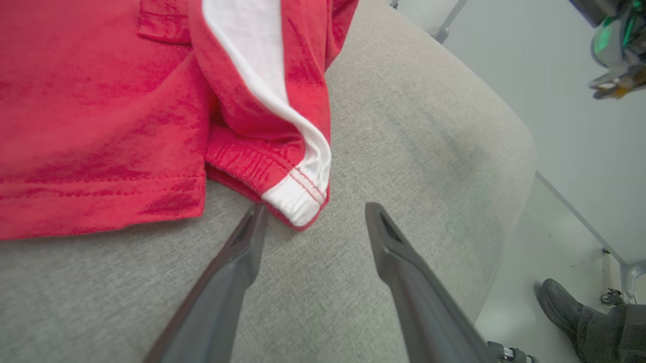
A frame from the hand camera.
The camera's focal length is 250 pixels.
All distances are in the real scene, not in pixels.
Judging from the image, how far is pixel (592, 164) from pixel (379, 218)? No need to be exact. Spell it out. one hundred twenty centimetres
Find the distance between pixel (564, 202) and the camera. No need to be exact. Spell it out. ninety-four centimetres
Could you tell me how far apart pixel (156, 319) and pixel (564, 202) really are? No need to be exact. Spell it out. one hundred thirty-two centimetres
